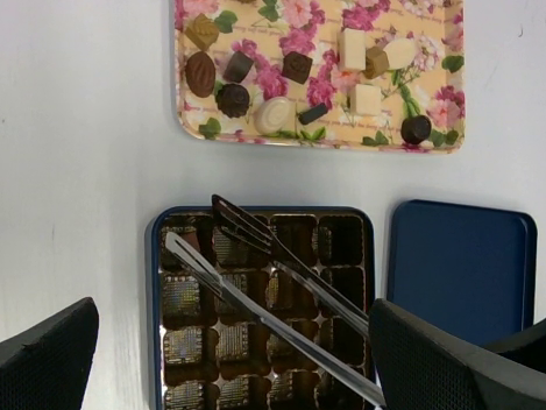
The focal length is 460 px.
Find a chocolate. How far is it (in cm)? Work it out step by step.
Pixel: (297, 64)
Edges: (283, 64), (310, 70)
Apparent span = √((310 - 283)² + (70 - 64)²) = 28 px
True span ≈ 2.6 cm
Distance = focal length · true span / apparent span = 460 · 2.6 / 28 = 42.7 cm
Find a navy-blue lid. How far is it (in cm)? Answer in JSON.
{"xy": [460, 274], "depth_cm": 47.9}
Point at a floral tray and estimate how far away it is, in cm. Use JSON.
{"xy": [297, 16], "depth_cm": 41.9}
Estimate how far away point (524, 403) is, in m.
0.07
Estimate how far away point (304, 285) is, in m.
0.40
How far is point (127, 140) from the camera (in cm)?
37.4
